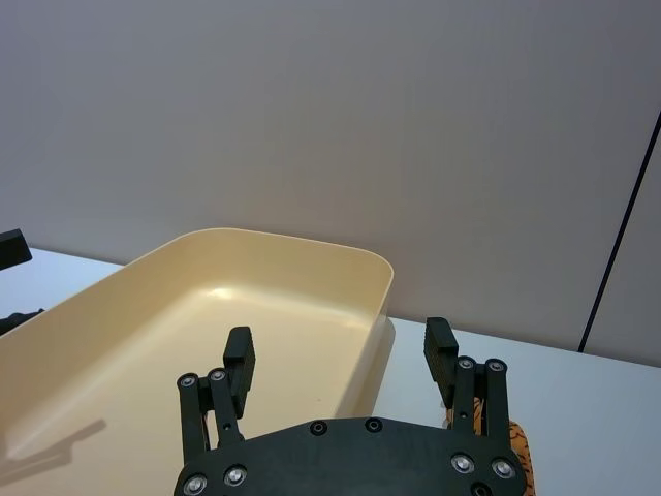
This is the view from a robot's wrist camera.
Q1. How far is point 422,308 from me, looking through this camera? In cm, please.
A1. 45.1

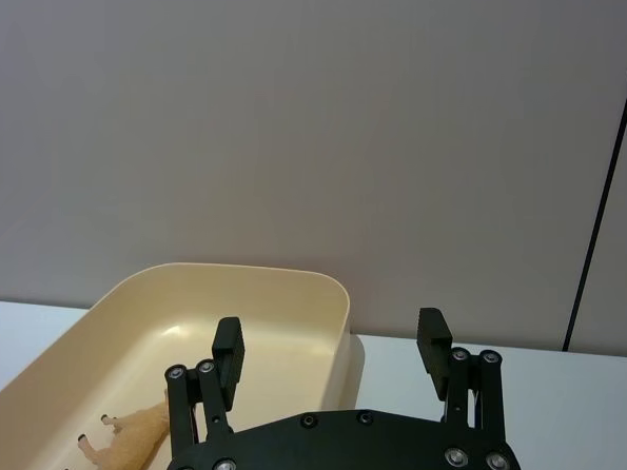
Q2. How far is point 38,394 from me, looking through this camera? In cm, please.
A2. 34.5

